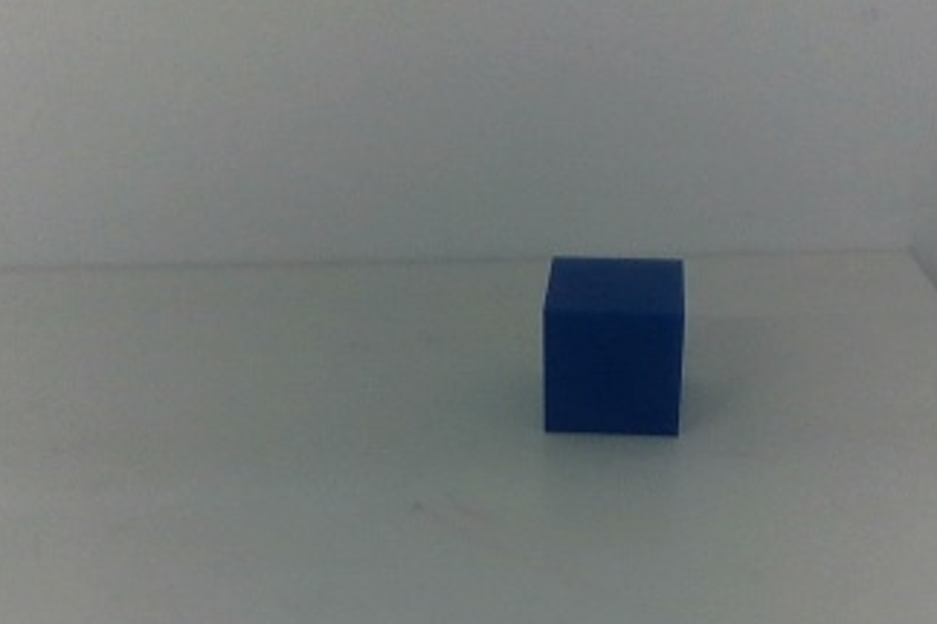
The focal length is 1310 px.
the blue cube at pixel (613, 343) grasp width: 5.0 cm.
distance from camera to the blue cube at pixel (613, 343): 46.9 cm.
